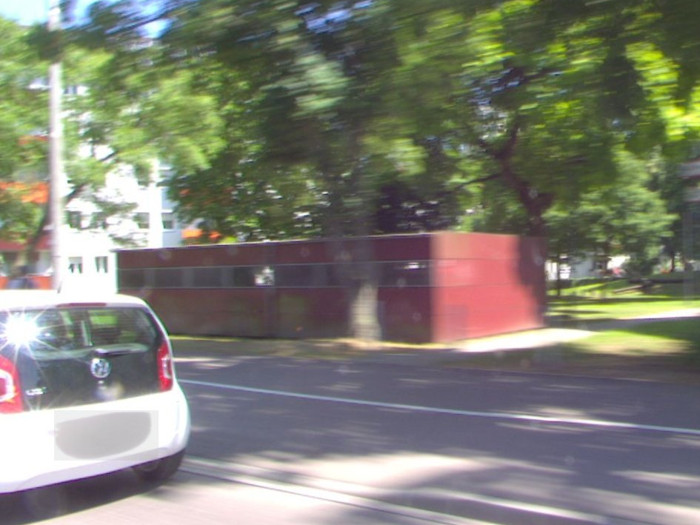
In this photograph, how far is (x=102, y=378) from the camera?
479 centimetres

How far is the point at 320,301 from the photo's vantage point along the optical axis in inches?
668

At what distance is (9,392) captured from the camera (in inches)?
183

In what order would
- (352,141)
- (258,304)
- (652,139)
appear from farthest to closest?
(652,139) → (258,304) → (352,141)

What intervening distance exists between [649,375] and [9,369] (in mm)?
7397

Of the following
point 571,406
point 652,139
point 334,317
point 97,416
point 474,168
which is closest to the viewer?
point 97,416

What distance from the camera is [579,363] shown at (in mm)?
10719

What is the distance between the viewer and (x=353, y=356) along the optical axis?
12561mm

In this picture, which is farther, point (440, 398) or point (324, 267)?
point (324, 267)

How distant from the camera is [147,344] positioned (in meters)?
5.38

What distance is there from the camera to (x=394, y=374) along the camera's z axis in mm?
10288

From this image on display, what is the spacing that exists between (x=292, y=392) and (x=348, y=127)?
6.94 m

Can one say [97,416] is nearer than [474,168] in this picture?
Yes

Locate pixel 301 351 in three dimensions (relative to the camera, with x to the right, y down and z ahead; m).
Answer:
(-0.82, 1.53, 13.28)

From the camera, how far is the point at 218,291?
19247 millimetres

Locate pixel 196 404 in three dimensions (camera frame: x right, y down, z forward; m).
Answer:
(-1.03, 0.95, 5.27)

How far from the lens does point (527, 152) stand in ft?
81.6

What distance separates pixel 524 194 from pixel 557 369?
14058mm

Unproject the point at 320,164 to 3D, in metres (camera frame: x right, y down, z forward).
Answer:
(-0.50, -1.75, 13.85)

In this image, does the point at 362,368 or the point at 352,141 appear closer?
the point at 362,368

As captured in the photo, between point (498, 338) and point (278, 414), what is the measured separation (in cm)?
917

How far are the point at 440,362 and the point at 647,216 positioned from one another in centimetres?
2753

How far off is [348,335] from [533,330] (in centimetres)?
533
